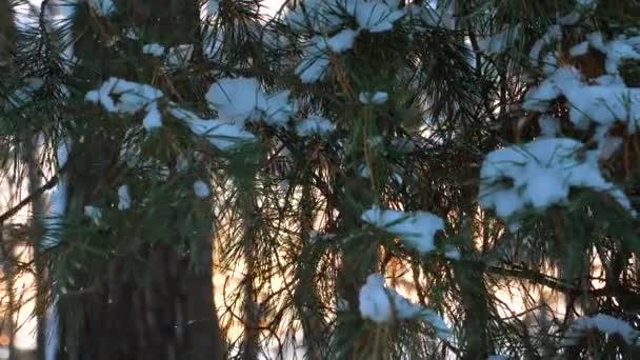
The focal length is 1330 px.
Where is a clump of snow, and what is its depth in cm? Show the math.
Location: (540, 176)
Edges: (481, 180), (621, 191)
Size in pixels = sqrt((621 - 481)^2 + (191 - 180)^2) = 140 px
Actual size: about 20.0 cm
Distance from the camera = focal length * actual size / size in pixels = 1330 * 20.0 / 140 = 190.0 cm
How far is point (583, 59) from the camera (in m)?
2.171
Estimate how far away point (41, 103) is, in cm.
246.9
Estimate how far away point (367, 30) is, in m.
2.271
